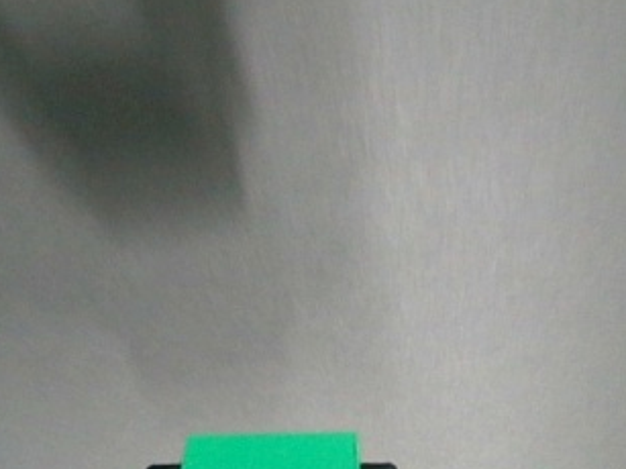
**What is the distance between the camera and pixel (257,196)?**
approx. 7.8 inches

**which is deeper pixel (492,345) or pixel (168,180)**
pixel (492,345)

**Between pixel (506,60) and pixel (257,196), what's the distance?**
approx. 2.7 inches

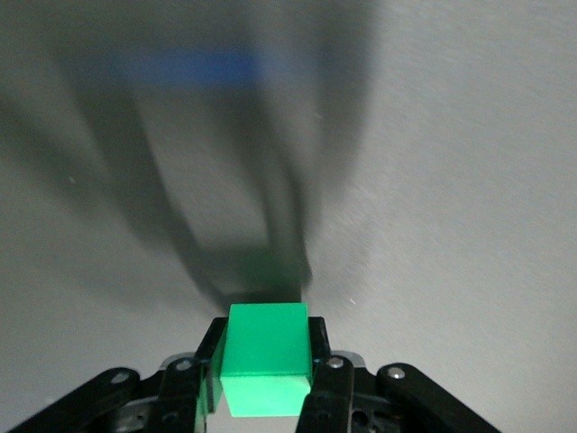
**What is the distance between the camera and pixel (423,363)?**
approx. 7.9 inches

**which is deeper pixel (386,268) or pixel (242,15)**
pixel (386,268)

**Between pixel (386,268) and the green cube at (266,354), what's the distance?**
approx. 2.4 inches

